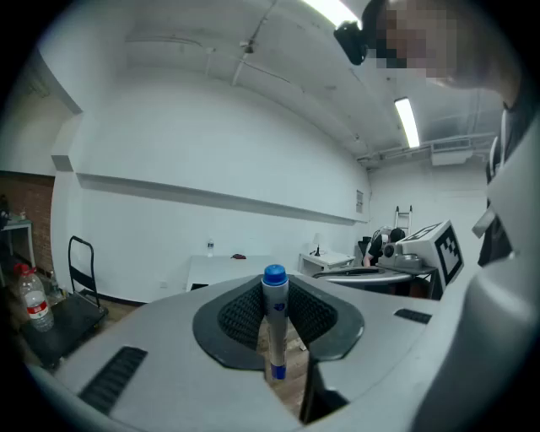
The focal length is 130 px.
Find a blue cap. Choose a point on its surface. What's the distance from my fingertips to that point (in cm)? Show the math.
Where the fingertips would meet: at (280, 273), depth: about 11.0 cm
Blue cap: at (274, 277), depth: about 8.8 cm
Ahead = object depth - fingertip depth = 8.8 - 11.0 = -2.2 cm
Right of the fingertips: about -0.6 cm
Down from the fingertips: about -0.7 cm
Straight-line distance = sqrt(ahead^2 + right^2 + down^2) = sqrt((-2.2)^2 + (-0.6)^2 + (-0.7)^2) = 2.4 cm
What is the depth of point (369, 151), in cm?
203.9
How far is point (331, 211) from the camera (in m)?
1.94
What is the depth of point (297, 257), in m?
1.77
